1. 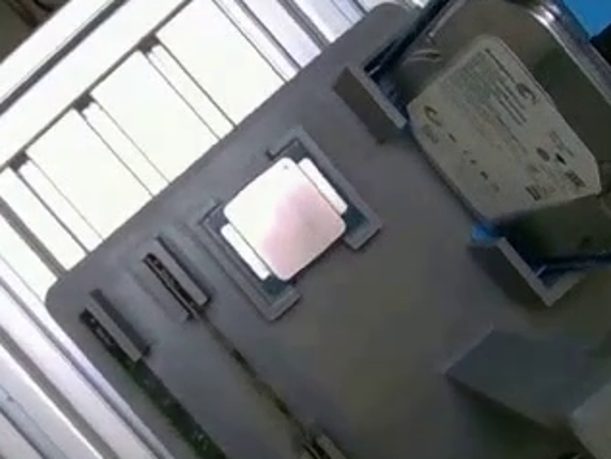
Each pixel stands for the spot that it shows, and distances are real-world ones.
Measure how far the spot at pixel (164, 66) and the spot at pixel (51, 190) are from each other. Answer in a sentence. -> I'd say 7.7 centimetres.
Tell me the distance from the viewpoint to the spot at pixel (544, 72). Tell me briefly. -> Close to 22.0 centimetres.
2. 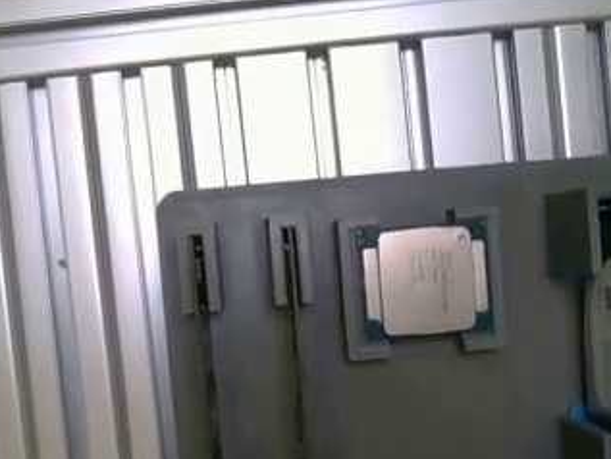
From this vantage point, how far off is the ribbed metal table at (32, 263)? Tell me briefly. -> Looks like 31.7 centimetres.
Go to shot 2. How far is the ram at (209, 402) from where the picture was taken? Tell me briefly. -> 30.9 centimetres.
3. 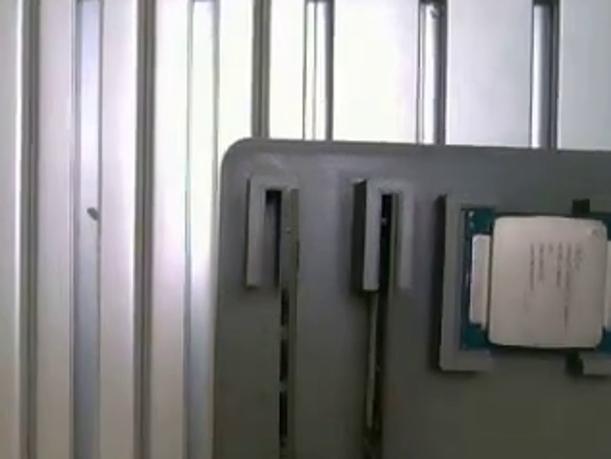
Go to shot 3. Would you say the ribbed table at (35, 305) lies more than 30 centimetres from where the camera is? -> No.
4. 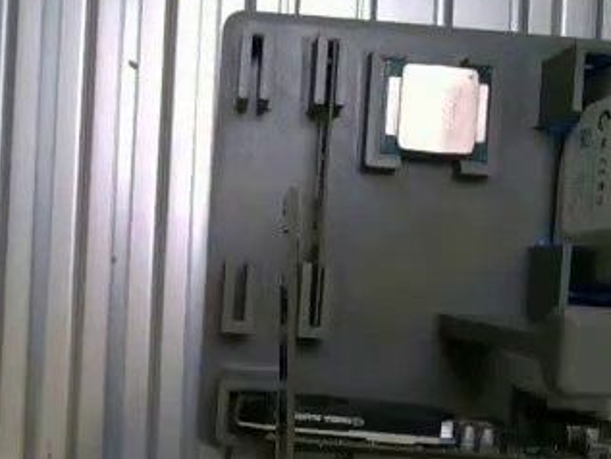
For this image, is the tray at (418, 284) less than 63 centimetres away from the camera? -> Yes.
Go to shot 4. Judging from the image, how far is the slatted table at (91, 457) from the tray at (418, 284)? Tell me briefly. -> Estimated: 18.7 centimetres.
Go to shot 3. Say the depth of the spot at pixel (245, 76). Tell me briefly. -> Looks like 27.0 centimetres.
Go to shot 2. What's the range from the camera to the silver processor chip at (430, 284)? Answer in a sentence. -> The silver processor chip at (430, 284) sits about 30.9 centimetres away.
